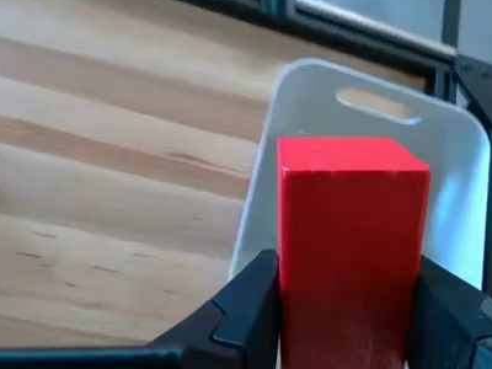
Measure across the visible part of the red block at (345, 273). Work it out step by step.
Actual size ≈ 2.9 cm
Edge pixels: (281, 273), (417, 273)
Size in the image = 417 − 281 = 136 px
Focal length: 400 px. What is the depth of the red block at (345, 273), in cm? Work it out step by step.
Distance = focal length × actual size / size in the image = 400 × 2.9 / 136 = 8.5 cm
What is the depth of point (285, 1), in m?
0.301
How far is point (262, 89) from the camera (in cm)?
31.0
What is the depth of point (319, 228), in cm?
8.0
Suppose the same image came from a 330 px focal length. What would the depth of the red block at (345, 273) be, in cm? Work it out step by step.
Distance = focal length × actual size / size in the image = 330 × 2.9 / 136 = 7.0 cm
